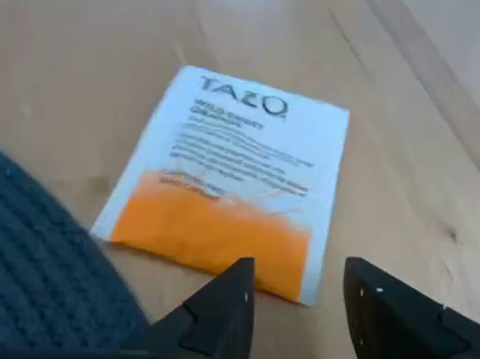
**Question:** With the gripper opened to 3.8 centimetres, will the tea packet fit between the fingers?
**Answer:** No.

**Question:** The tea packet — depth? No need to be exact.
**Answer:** 13 centimetres.

